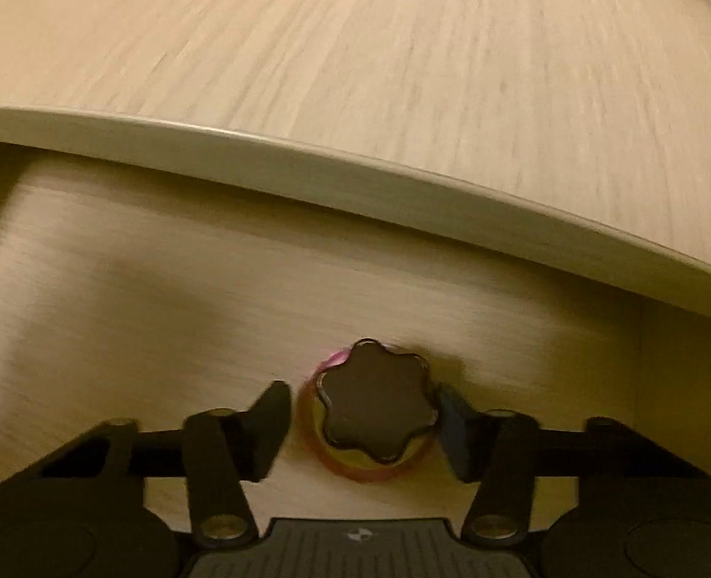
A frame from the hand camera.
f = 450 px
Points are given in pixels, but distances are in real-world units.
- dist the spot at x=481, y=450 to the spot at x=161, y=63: 146 mm
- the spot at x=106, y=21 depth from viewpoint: 141 mm
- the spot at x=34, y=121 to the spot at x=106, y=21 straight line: 51 mm
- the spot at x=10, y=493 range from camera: 53 mm
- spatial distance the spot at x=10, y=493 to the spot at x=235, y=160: 97 mm
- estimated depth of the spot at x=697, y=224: 98 mm
